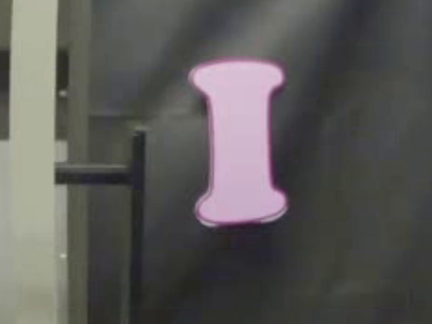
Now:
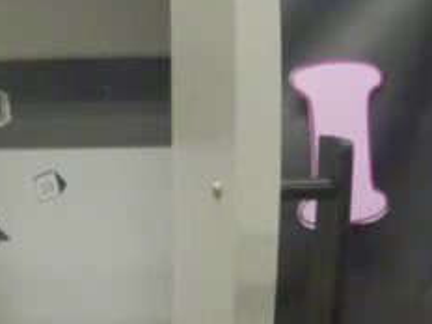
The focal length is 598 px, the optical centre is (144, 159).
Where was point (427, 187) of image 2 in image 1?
[329, 187]
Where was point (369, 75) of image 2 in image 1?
[272, 74]
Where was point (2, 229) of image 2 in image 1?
out of view
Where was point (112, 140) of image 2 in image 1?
out of view
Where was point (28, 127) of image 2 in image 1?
out of view
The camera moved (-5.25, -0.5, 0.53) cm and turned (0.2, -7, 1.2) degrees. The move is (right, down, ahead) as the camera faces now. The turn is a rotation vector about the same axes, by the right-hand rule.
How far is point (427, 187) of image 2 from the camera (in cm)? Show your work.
In image 1: (329, 187)
Lens distortion: too large to triangulate
Estimated depth ≈ 102.8 cm
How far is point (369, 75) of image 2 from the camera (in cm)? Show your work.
In image 1: (272, 74)
Lens distortion: too large to triangulate
Estimated depth ≈ 100.3 cm
